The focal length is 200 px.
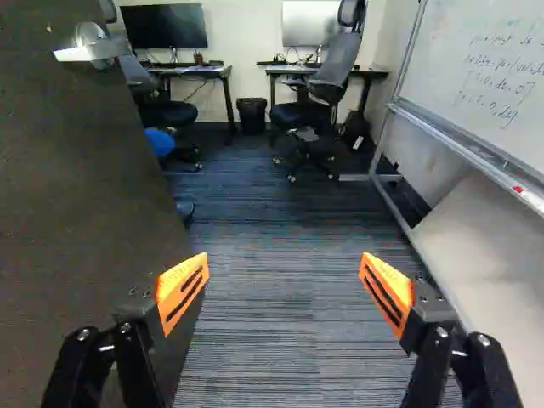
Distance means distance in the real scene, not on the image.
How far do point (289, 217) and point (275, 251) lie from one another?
12.85 inches

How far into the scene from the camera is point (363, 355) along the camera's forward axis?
0.832 m

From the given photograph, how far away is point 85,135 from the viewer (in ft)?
1.272

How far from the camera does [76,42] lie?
1.167ft

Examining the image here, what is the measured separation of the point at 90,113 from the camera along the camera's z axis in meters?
0.396

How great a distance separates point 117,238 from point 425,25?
1.675 m

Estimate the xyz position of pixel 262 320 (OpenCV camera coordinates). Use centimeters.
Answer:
(-8.0, 50.5, 94.0)

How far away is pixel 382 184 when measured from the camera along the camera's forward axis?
1790 millimetres

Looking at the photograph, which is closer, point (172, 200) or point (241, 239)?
point (172, 200)

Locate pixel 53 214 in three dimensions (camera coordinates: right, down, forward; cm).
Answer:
(-37.9, 0.3, 33.0)

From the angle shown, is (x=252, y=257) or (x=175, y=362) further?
(x=252, y=257)

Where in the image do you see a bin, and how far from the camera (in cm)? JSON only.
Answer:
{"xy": [252, 115], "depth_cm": 251.8}

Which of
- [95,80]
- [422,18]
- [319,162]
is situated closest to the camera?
[95,80]

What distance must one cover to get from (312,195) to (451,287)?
3.433ft

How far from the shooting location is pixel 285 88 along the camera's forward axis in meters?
2.528

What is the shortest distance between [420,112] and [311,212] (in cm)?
88.1

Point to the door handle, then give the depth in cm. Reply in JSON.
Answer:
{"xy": [88, 51], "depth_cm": 33.9}

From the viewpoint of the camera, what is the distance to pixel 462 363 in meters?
0.100

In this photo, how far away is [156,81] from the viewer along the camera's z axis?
1.771m
